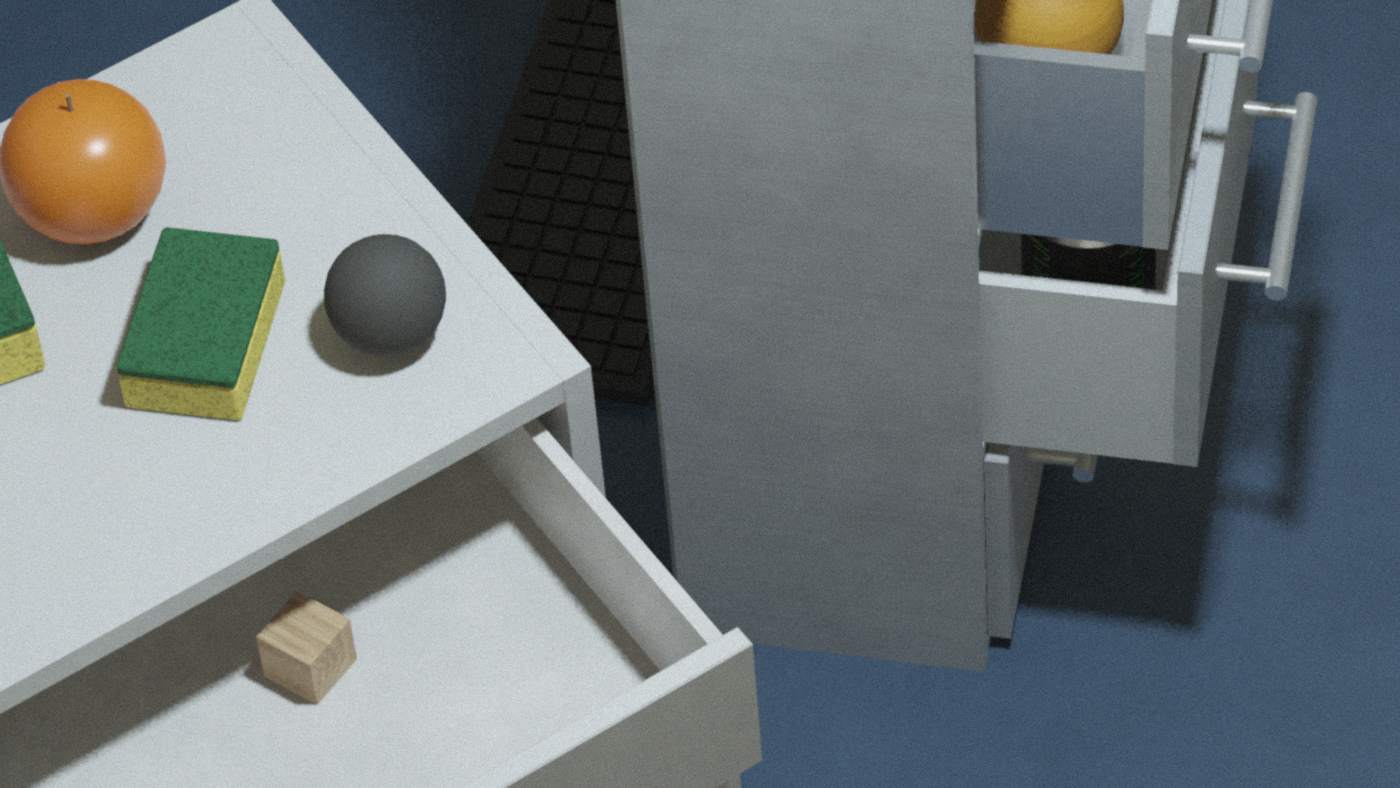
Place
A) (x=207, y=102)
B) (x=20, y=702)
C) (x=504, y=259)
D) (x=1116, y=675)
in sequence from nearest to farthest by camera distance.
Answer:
(x=20, y=702)
(x=207, y=102)
(x=1116, y=675)
(x=504, y=259)

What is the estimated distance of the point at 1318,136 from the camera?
9.630 ft

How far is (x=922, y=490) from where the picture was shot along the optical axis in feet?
8.548

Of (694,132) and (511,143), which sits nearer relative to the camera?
(694,132)

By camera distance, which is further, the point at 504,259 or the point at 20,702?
the point at 504,259

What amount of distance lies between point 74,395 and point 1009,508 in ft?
1.632

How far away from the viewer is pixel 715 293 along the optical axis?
2.515 meters

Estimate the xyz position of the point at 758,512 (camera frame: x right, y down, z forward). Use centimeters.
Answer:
(3.0, 6.0, 264.5)

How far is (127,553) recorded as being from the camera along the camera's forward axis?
92.89 inches

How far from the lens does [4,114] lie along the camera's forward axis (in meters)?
3.002

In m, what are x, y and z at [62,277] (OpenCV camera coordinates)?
(-0.301, -0.055, 2.465)

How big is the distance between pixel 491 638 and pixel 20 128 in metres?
0.325

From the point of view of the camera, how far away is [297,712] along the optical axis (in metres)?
2.430

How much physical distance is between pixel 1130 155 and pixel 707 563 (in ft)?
1.296

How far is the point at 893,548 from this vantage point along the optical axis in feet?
8.686

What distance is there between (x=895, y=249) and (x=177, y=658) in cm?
38.9

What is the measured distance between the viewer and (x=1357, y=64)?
296.8cm
